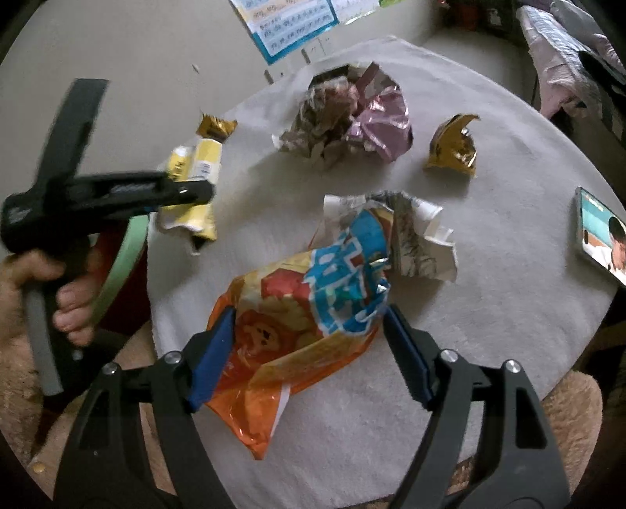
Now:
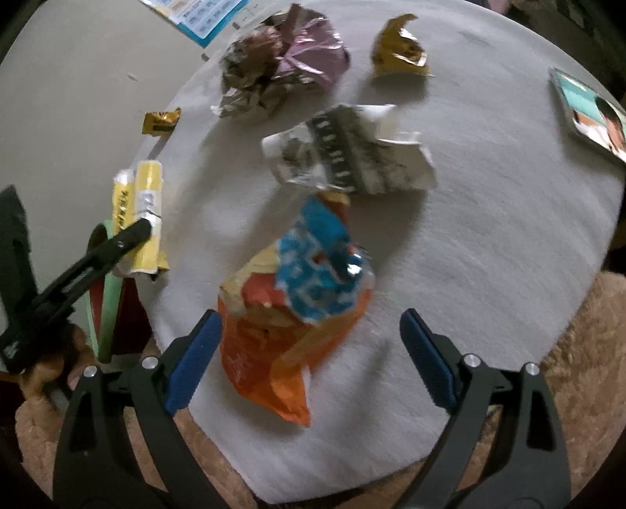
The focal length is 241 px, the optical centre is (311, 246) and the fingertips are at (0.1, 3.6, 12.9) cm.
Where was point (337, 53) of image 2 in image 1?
[403, 133]
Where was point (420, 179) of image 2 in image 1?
[443, 274]
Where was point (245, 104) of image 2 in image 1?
[306, 148]
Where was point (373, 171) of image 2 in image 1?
[409, 258]
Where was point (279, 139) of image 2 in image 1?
[340, 205]
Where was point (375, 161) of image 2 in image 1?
[413, 248]
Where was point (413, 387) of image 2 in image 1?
[389, 436]
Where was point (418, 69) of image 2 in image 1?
[466, 169]
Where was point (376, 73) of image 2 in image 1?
[430, 162]
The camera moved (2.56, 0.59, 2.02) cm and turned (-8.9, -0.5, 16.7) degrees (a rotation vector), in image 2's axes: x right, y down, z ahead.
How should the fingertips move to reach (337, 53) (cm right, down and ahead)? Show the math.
Same point in image 1: (403, 133)
Lens distortion: too large to triangulate
Depth ≈ 13.5 cm
Right of the camera ≈ 1.9 cm
Down from the camera ≈ -14.3 cm
From the fingertips = (right, down, depth) - fingertips = (1.9, -14.3, 13.5) - (0.1, 3.6, 12.9) = (1.8, -17.9, 0.6) cm
Between the fingers? no
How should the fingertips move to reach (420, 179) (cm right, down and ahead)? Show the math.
Same point in image 1: (443, 274)
Lens distortion: too large to triangulate
Depth ≈ 10.9 cm
Right of the camera ≈ 5.5 cm
Down from the camera ≈ -3.4 cm
From the fingertips = (right, down, depth) - fingertips = (5.5, -3.4, 10.9) - (0.1, 3.6, 12.9) = (5.4, -7.0, -2.0) cm
Between the fingers? no
